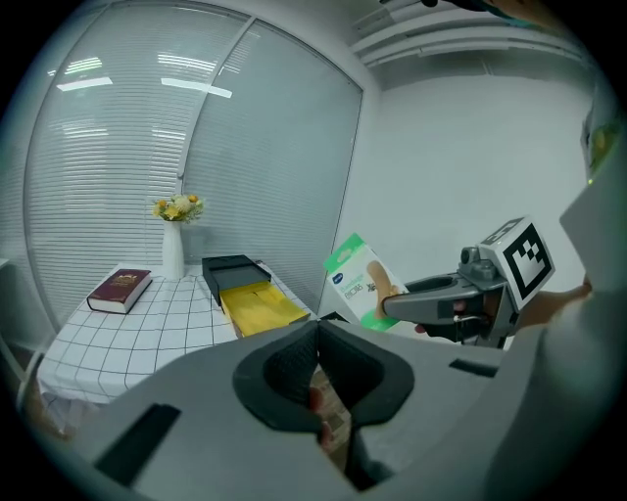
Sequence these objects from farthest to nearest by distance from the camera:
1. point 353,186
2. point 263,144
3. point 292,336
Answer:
point 353,186 → point 263,144 → point 292,336

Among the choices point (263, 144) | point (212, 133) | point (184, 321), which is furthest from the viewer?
point (263, 144)

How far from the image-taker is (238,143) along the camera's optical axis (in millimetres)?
627

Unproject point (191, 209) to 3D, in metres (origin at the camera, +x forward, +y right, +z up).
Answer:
(0.477, -0.488, 0.160)

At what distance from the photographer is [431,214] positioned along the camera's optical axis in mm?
743

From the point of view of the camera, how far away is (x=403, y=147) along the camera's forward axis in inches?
32.44

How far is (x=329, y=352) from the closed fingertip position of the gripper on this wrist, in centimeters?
2.7

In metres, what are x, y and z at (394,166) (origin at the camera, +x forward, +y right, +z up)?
(0.884, 0.558, 0.586)

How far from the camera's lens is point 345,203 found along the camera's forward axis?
3.903 ft

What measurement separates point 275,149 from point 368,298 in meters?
0.924

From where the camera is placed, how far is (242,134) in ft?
2.032

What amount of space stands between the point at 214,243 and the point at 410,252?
3.807 feet

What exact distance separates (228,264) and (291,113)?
95.1 cm

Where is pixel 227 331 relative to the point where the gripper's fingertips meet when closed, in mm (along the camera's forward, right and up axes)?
(223, -240, -164)

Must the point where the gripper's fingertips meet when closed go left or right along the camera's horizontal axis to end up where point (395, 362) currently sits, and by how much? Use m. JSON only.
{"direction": "right", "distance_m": 0.025}

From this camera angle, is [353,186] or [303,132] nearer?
[303,132]

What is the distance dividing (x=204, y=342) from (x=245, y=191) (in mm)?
724

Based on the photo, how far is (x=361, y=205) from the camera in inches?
42.72

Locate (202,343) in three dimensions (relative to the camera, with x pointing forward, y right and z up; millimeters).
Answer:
(268, -269, -226)

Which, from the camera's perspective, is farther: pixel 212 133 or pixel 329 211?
pixel 329 211

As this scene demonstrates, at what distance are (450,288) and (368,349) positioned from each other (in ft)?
0.428

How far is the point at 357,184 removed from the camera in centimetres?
110.4

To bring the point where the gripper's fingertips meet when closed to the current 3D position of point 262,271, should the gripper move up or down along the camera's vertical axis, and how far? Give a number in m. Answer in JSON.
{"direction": "down", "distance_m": 0.035}

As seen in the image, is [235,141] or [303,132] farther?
[303,132]

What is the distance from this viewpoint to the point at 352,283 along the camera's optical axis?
0.589 ft

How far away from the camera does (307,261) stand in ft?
3.784

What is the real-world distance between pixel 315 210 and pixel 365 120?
0.947 m
